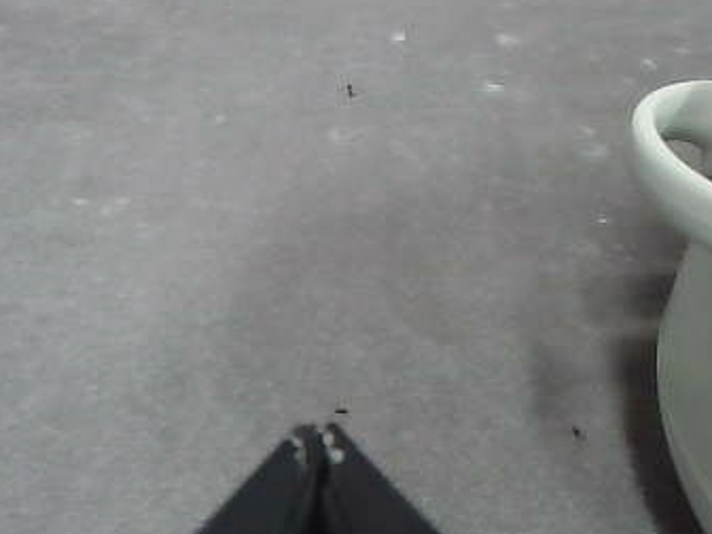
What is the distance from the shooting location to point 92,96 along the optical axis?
1.593ft

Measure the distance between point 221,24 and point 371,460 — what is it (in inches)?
14.40

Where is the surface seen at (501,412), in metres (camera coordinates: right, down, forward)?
(0.046, 0.046, 0.308)

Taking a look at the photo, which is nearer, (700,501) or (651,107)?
(651,107)

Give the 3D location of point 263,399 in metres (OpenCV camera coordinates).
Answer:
(-0.029, 0.042, 0.306)

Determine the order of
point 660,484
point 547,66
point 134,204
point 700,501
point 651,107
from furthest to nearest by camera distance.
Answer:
point 547,66 > point 134,204 > point 660,484 > point 700,501 > point 651,107

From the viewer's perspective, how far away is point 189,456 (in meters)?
0.284

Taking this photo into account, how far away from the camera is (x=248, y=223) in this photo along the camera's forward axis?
392mm

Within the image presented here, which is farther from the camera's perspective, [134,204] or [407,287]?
[134,204]

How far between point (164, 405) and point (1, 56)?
0.997ft

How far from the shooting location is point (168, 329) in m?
0.332

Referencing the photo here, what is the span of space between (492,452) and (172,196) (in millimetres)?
186

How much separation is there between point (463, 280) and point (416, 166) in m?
0.092

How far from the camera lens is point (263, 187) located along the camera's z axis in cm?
41.8

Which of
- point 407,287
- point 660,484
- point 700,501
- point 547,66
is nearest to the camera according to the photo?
point 700,501

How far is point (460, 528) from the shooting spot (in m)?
0.268

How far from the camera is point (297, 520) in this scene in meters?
0.102

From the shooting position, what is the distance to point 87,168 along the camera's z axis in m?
0.424

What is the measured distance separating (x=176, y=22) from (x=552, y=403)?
0.370 m

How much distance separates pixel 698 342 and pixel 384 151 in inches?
9.02

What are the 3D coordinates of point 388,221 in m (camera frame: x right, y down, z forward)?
(0.014, -0.019, 0.399)

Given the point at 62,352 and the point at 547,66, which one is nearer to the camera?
the point at 62,352

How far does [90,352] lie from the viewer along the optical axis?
319 mm
